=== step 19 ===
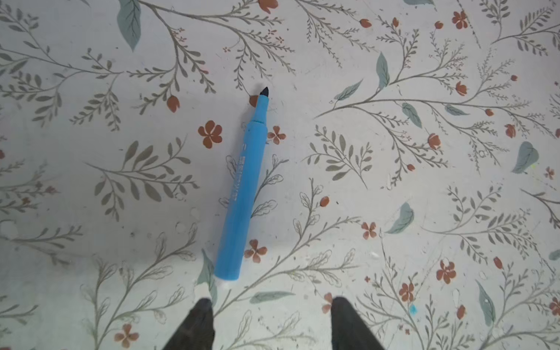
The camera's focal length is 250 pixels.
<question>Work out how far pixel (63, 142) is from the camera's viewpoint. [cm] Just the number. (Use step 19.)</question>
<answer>15.0</answer>
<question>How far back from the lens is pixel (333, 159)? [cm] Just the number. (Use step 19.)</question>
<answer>18.3</answer>
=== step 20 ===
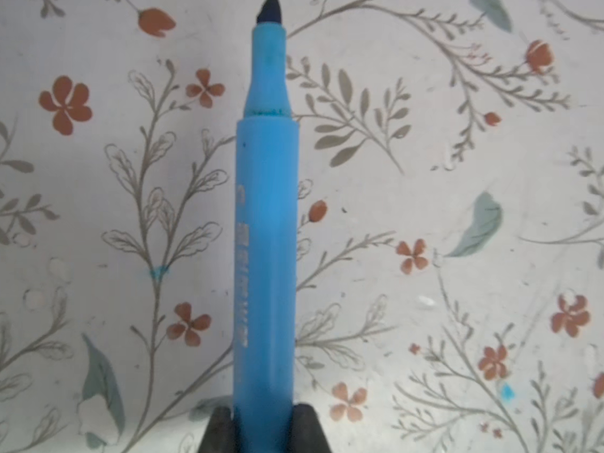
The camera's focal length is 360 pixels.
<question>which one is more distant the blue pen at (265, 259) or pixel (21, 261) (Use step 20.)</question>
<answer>pixel (21, 261)</answer>
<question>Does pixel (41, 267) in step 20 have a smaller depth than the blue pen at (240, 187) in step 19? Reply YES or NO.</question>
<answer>YES</answer>
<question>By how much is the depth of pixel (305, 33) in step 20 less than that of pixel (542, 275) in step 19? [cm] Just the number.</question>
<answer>8.1</answer>
